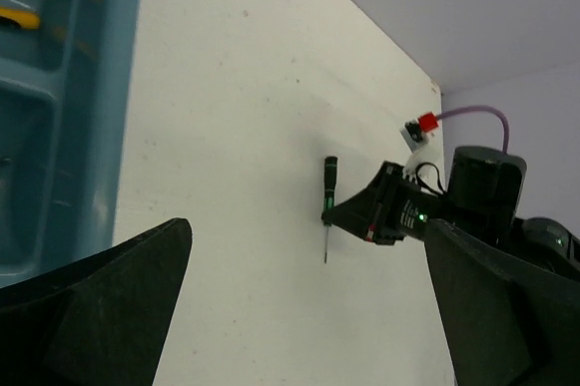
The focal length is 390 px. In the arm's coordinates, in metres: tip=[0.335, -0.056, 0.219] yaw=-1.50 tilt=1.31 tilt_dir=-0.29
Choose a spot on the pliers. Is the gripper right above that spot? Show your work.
Pliers: pixel (16, 21)
Going straight down, the gripper lands at: (70, 251)
Error right in the image ~ -0.062 m
Error up in the image ~ 0.146 m
Image right, in the arm's axes = (cos(yaw), sin(yaw)) = (cos(-1.50), sin(-1.50)) = (0.071, -0.997)
Image up, in the arm's axes = (-sin(yaw), cos(yaw)) = (0.997, 0.071)
Move = error right * image right + error up * image up = -0.062 * (0.071, -0.997) + 0.146 * (0.997, 0.071) = (0.141, 0.072) m
Target = tip + move = (0.335, -0.056) + (0.141, 0.072) = (0.476, 0.016) m
Distance to move = sqrt(0.141**2 + 0.072**2) = 0.158 m
Lined up (within 0.02 m)? 0.158 >= 0.02, so no
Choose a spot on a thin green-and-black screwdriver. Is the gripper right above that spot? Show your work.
Thin green-and-black screwdriver: pixel (331, 161)
Going straight down, the gripper lands at: (70, 251)
Error right in the image ~ 0.306 m
Error up in the image ~ 0.142 m
Image right, in the arm's axes = (cos(yaw), sin(yaw)) = (cos(-1.50), sin(-1.50)) = (0.071, -0.997)
Image up, in the arm's axes = (-sin(yaw), cos(yaw)) = (0.997, 0.071)
Move = error right * image right + error up * image up = 0.306 * (0.071, -0.997) + 0.142 * (0.997, 0.071) = (0.163, -0.295) m
Target = tip + move = (0.335, -0.056) + (0.163, -0.295) = (0.498, -0.351) m
Distance to move = sqrt(0.163**2 + (-0.295)**2) = 0.337 m
Lined up (within 0.02 m)? 0.337 >= 0.02, so no
